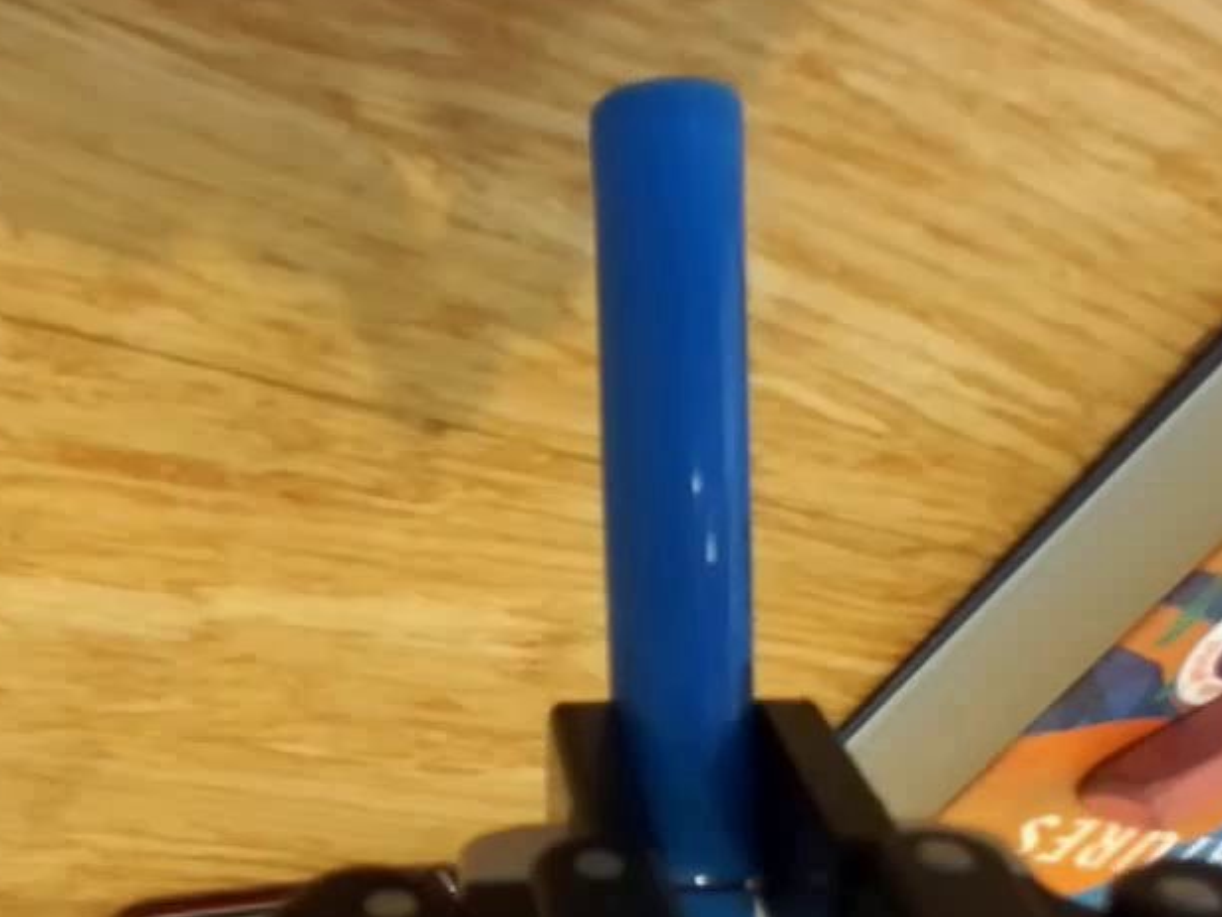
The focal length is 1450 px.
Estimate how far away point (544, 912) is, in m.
0.12
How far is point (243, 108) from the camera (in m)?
0.19
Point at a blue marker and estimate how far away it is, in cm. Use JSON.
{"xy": [673, 409], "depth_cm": 15.6}
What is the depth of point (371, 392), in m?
0.22
